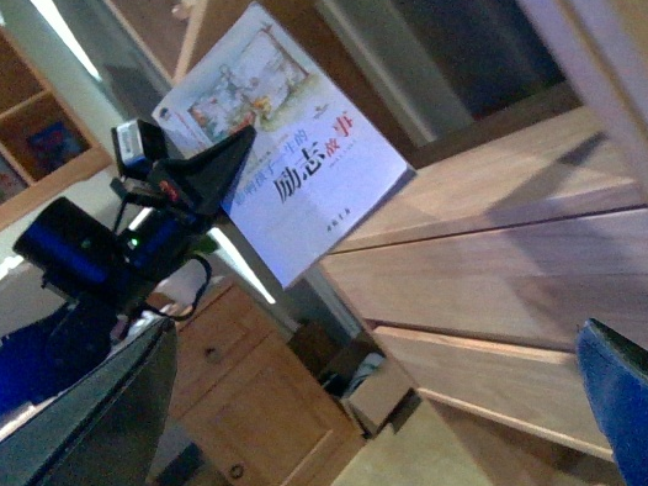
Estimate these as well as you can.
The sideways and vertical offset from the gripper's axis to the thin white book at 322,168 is 17 mm to the left and 67 mm down.
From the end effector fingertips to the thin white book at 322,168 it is 252 mm.
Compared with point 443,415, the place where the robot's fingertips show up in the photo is higher.
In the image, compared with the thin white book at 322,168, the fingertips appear lower.
